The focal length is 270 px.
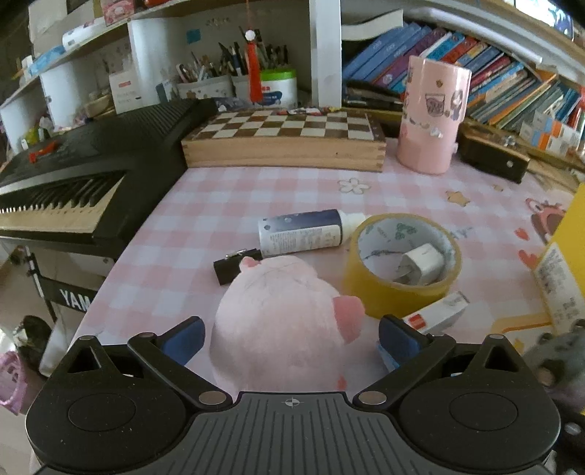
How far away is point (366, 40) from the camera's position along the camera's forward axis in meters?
0.397

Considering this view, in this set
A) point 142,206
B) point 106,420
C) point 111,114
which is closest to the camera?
point 106,420

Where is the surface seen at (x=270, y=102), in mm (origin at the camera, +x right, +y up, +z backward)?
(-47, 296, -485)

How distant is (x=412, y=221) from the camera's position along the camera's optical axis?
0.217 meters

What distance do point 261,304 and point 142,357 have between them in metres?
0.051

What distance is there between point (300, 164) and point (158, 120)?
0.976ft

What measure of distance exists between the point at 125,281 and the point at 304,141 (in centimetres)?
26.8

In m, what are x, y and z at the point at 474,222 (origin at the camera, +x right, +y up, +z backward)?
(0.213, 0.034, -0.273)

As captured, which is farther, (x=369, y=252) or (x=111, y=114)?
(x=111, y=114)

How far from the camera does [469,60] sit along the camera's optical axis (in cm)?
36.5

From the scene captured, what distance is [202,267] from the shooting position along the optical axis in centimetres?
24.2

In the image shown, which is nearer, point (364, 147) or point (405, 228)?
point (405, 228)

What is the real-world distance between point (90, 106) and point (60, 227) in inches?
22.18

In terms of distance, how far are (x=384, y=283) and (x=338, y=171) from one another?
221 millimetres

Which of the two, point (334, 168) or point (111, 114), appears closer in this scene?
point (334, 168)

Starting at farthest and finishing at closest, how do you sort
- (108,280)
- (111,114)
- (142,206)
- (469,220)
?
(111,114)
(142,206)
(469,220)
(108,280)

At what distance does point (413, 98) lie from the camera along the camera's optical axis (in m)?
0.296

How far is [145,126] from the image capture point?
16.38 inches

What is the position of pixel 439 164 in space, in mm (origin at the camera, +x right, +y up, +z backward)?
(206, 123, -335)

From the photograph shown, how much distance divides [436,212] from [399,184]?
0.218 ft

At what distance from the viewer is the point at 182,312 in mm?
208

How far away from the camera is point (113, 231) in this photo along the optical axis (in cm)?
27.5

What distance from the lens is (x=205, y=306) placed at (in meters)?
0.212
